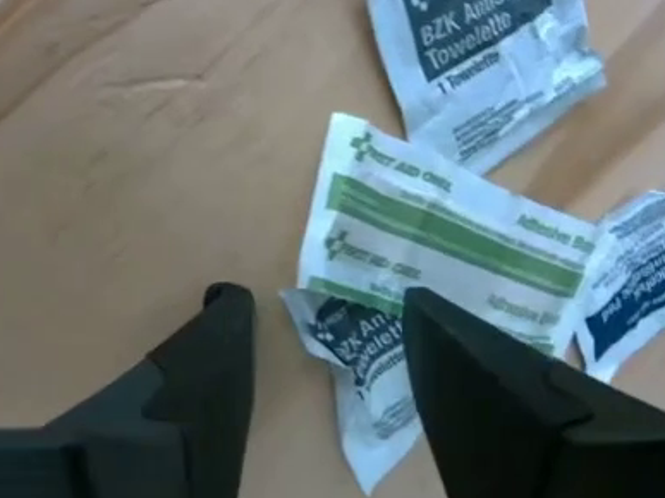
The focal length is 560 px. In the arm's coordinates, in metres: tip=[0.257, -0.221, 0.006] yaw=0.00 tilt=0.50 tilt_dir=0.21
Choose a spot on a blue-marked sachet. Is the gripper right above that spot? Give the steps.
Blue-marked sachet: at (356, 354)
Spot straight below the gripper: (332, 313)
Offset right in the picture ≈ 0.006 m
Offset up in the picture ≈ -0.011 m
Picture right, in the arm's axes = (cos(yaw), sin(yaw)) = (cos(0.00), sin(0.00)) = (1.000, 0.000)
Picture up, in the arm's axes = (-sin(yaw), cos(yaw)) = (0.000, 1.000)
Move = offset right * picture right + offset up * picture up = 0.006 * (1.000, 0.000) + (-0.011) * (0.000, 1.000) = (0.006, -0.011) m
Target = tip + move = (0.257, -0.221) + (0.006, -0.011) = (0.263, -0.232) m
Length of the move = sqrt(0.006^2 + (-0.011)^2) = 0.013 m
Lined up (within 0.02 m)? 0.013 < 0.02, so yes
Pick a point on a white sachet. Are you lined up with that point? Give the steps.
White sachet: at (483, 11)
Spot straight below the gripper: (332, 313)
Offset right in the picture ≈ 0.032 m
Offset up in the picture ≈ 0.057 m
Picture right, in the arm's axes = (cos(yaw), sin(yaw)) = (cos(0.00), sin(0.00)) = (1.000, 0.000)
Picture up, in the arm's axes = (-sin(yaw), cos(yaw)) = (0.000, 1.000)
Move = offset right * picture right + offset up * picture up = 0.032 * (1.000, 0.000) + 0.057 * (0.000, 1.000) = (0.032, 0.057) m
Target = tip + move = (0.257, -0.221) + (0.032, 0.057) = (0.289, -0.164) m
Length of the move = sqrt(0.032^2 + 0.057^2) = 0.065 m
Lined up (within 0.02 m)? 0.065 >= 0.02, so no
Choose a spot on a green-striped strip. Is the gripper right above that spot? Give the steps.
Green-striped strip: at (451, 236)
Spot straight below the gripper: (332, 313)
Offset right in the picture ≈ 0.029 m
Offset up in the picture ≈ 0.012 m
Picture right, in the arm's axes = (cos(yaw), sin(yaw)) = (cos(0.00), sin(0.00)) = (1.000, 0.000)
Picture up, in the arm's axes = (-sin(yaw), cos(yaw)) = (0.000, 1.000)
Move = offset right * picture right + offset up * picture up = 0.029 * (1.000, 0.000) + 0.012 * (0.000, 1.000) = (0.029, 0.012) m
Target = tip + move = (0.257, -0.221) + (0.029, 0.012) = (0.286, -0.209) m
Length of the move = sqrt(0.029^2 + 0.012^2) = 0.031 m
Lined up (within 0.02 m)? 0.031 >= 0.02, so no
